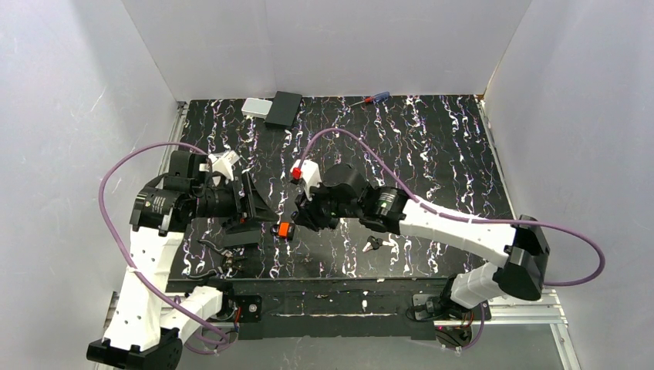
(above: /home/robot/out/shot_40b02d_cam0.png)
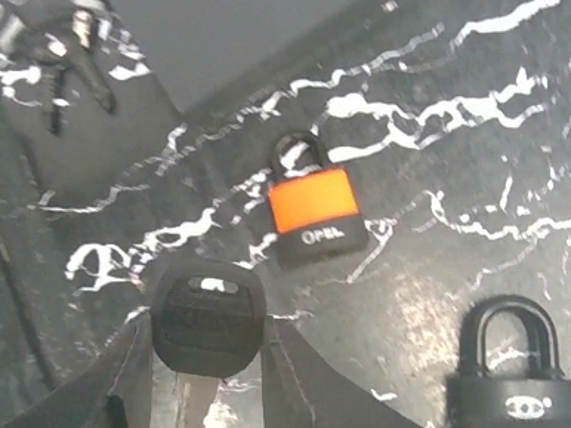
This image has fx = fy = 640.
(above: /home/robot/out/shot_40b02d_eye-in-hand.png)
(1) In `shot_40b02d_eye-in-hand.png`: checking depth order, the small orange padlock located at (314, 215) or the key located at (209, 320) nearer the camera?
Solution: the key
